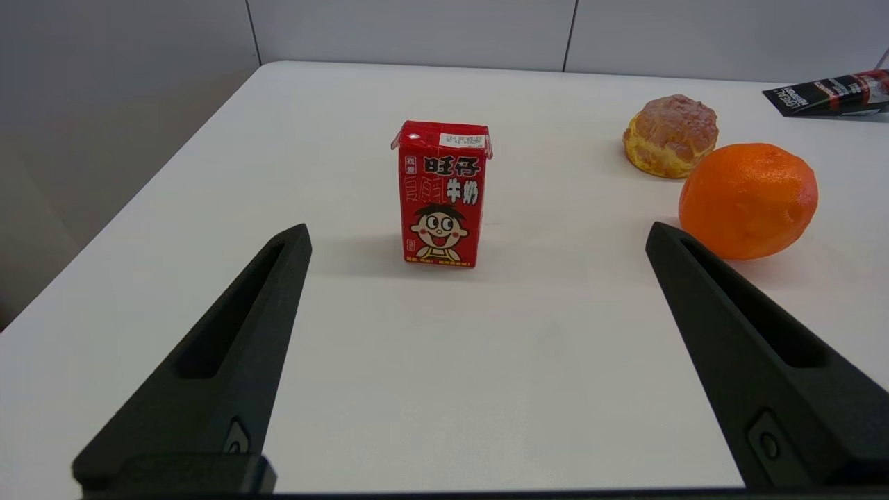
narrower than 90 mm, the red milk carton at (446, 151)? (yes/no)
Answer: yes
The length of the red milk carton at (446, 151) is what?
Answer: around 88 mm
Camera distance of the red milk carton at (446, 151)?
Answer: around 243 mm
